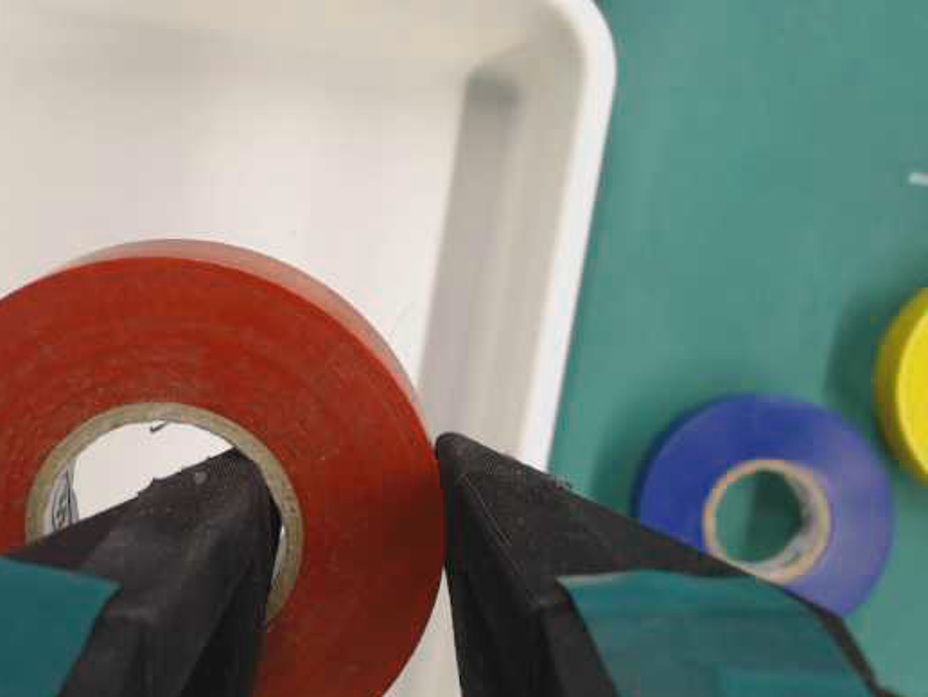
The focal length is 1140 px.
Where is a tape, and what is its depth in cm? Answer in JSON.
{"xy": [742, 435], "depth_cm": 34.5}
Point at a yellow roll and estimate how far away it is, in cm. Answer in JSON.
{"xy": [901, 363], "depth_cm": 34.2}
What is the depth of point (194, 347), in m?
0.14
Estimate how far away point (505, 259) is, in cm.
36.3
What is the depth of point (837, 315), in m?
0.36
